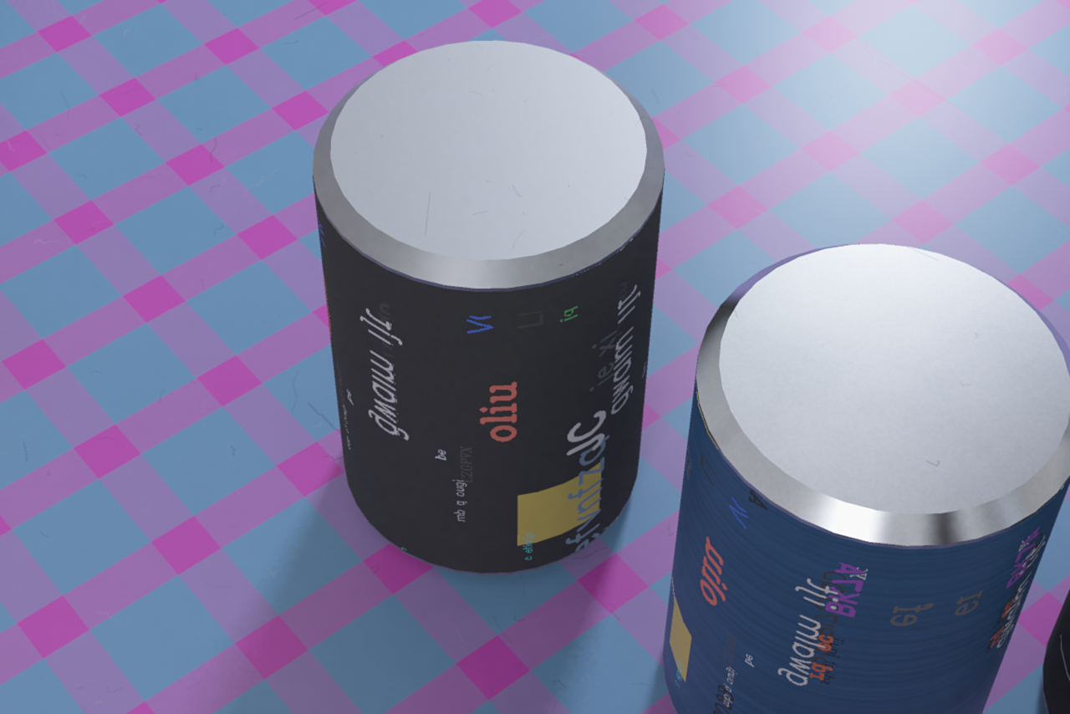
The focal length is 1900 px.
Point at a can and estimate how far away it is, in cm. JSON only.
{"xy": [490, 299], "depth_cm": 37.8}
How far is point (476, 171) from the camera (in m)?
0.391
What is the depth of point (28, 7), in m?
0.593
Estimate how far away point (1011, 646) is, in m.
0.447
